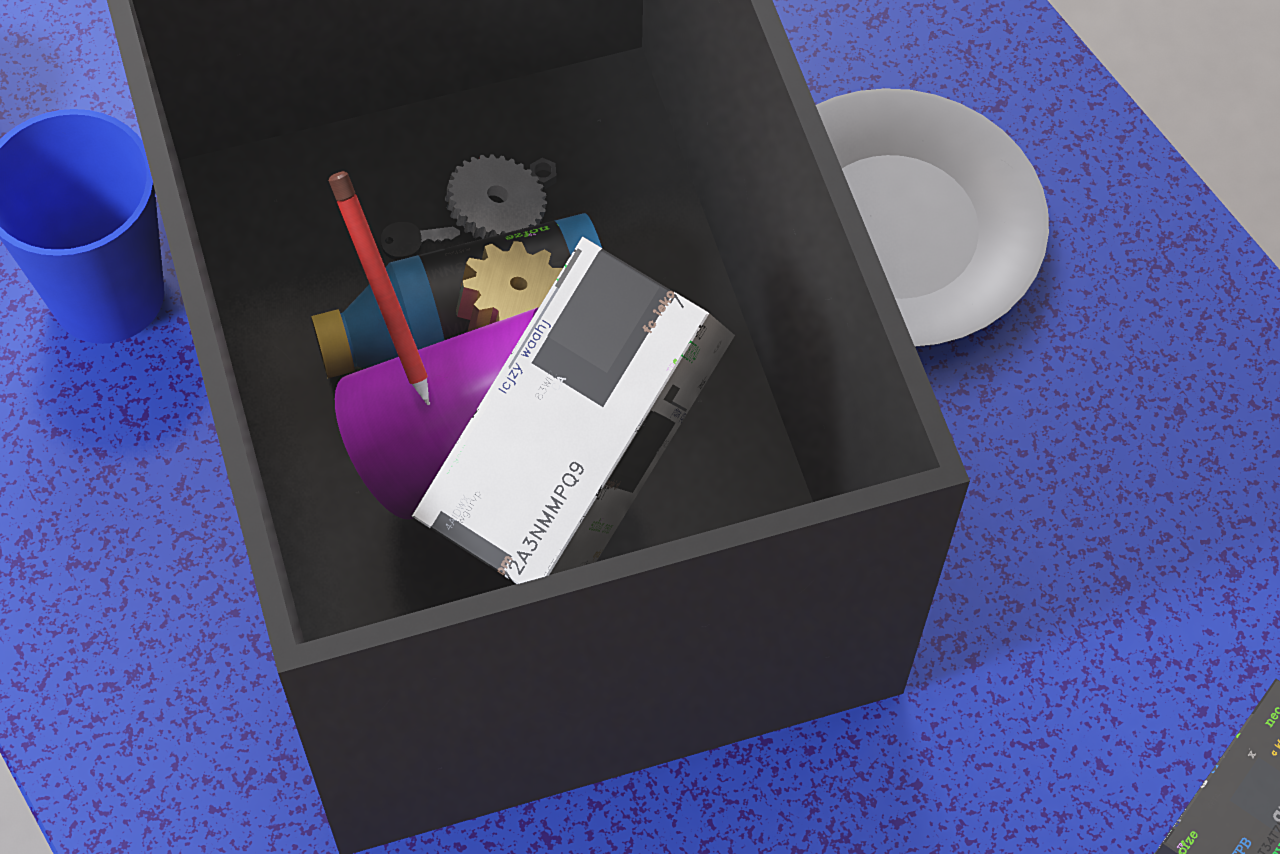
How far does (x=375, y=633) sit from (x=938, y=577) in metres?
0.240

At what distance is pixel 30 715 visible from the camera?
1058 millimetres

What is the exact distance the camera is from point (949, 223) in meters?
1.177

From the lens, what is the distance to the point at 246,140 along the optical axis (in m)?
1.192

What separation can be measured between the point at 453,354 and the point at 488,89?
0.238 metres

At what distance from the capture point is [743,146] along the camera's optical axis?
1054 millimetres

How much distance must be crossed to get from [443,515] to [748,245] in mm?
240

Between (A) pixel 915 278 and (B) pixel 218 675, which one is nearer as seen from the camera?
(B) pixel 218 675

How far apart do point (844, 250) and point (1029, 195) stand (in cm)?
27.3

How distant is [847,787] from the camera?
1047 mm

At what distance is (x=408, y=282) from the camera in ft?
3.573

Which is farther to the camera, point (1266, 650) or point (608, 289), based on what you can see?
point (1266, 650)

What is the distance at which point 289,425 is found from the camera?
1.122 m

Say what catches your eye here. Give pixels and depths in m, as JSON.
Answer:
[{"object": "box", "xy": [574, 419], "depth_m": 0.926}, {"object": "gear", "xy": [501, 184], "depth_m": 1.169}]

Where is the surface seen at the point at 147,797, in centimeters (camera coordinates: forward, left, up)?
(104.1, 21.6, -16.2)

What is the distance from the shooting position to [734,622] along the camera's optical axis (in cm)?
92.6

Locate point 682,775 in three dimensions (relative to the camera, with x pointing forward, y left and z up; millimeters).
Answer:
(1049, -19, -154)

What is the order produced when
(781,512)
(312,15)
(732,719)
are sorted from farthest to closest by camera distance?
(312,15) > (732,719) > (781,512)
